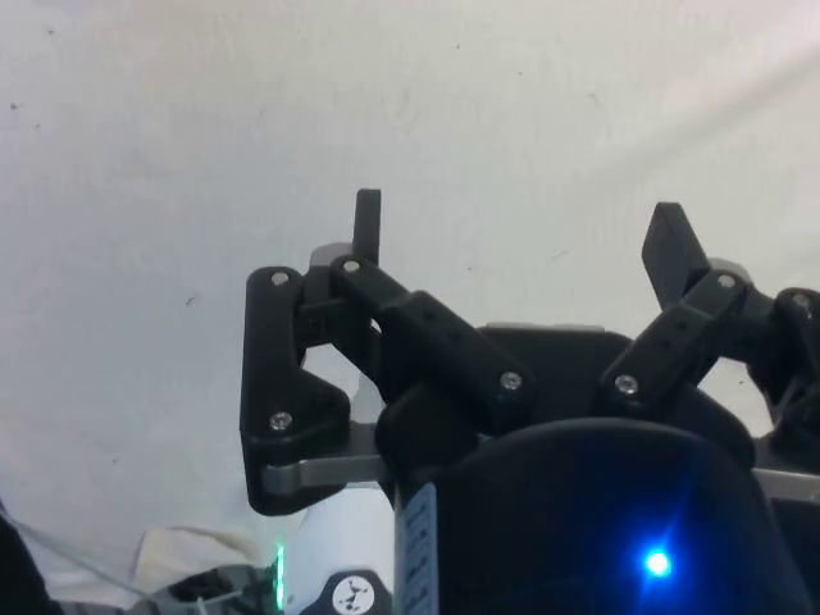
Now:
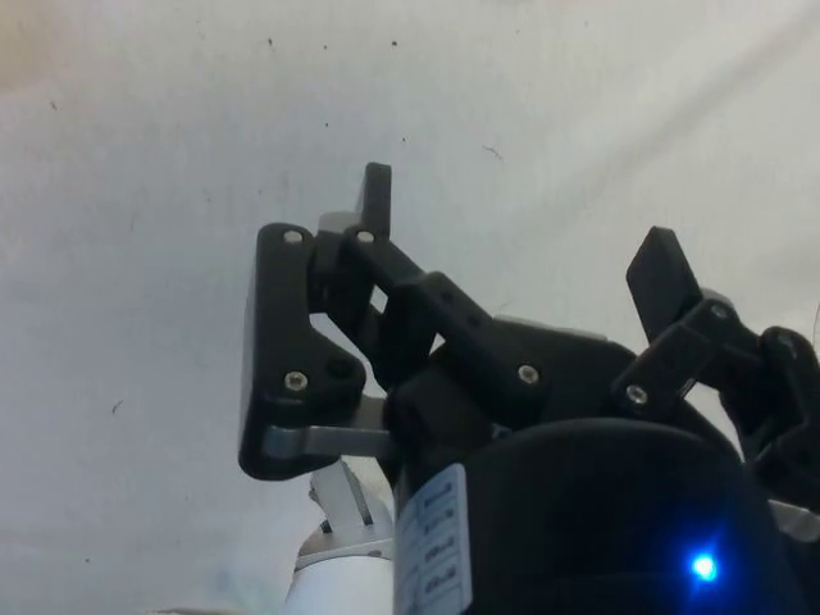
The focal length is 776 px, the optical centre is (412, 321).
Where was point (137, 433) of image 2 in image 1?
[204, 329]
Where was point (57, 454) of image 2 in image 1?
[122, 339]
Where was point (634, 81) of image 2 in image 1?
[728, 53]
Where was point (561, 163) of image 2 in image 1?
[650, 119]
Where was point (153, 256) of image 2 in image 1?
[270, 150]
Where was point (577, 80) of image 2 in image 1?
[680, 43]
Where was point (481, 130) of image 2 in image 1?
[589, 75]
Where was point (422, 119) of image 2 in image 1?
[541, 56]
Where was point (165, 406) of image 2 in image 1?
[238, 305]
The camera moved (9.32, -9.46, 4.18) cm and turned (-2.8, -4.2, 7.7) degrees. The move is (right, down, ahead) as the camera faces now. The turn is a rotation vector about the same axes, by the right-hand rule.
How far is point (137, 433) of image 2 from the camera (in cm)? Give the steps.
Match in image 1: (204, 329)
Lens distortion: small
Corrected for the turn = (204, 329) rotated by (2.8, 4.2, -7.7) degrees = (264, 315)
Parallax in x = 264 − 137 = 127 px
Pixels from centre = 264 − 412 = -148 px
Depth = (focal length × move right − pixels from centre × move ahead) ÷ parallax = (776 × 9.32 − (-148) × 4.18) ÷ 127 = (7232.32 − (-618.64)) ÷ 127 = 7850.96 ÷ 127 = 61.8 cm
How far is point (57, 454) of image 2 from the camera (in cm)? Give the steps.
Match in image 1: (122, 339)
Lens distortion: small
Corrected for the turn = (122, 339) rotated by (2.8, 4.2, -7.7) degrees = (188, 335)
Parallax in x = 188 − 57 = 131 px
Pixels from centre = 188 − 412 = -224 px
Depth = (focal length × move right − pixels from centre × move ahead) ÷ parallax = (776 × 9.32 − (-224) × 4.18) ÷ 131 = (7232.32 − (-936.32)) ÷ 131 = 8168.64 ÷ 131 = 62.4 cm
